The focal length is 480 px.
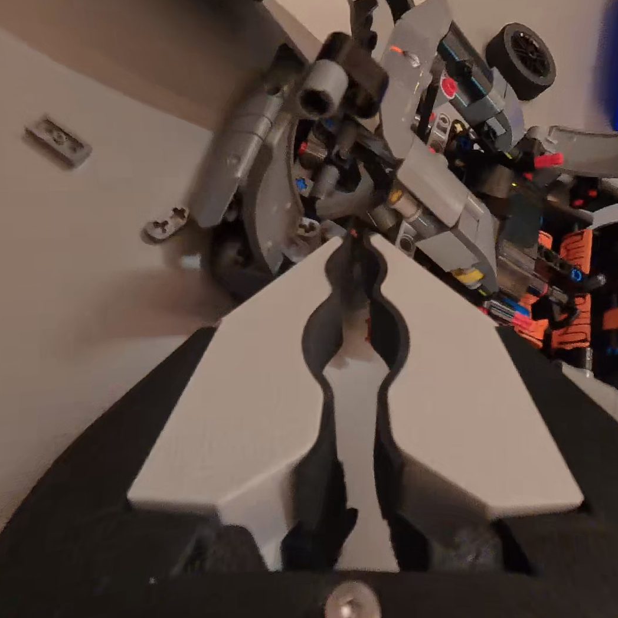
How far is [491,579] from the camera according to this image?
52 mm

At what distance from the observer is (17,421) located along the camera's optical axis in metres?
0.132

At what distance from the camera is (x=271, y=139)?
0.095m

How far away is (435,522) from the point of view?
0.071 m

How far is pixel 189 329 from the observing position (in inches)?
6.11

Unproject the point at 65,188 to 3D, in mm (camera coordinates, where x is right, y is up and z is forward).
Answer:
(-72, 38, 151)

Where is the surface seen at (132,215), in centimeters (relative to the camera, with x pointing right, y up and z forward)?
(-5.4, 3.1, 15.7)

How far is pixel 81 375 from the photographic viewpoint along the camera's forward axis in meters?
0.140

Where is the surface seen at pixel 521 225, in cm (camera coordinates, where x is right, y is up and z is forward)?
(7.8, 3.1, 16.2)

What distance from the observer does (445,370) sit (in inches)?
3.28

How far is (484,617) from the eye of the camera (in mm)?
49

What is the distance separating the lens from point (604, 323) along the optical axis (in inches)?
6.74
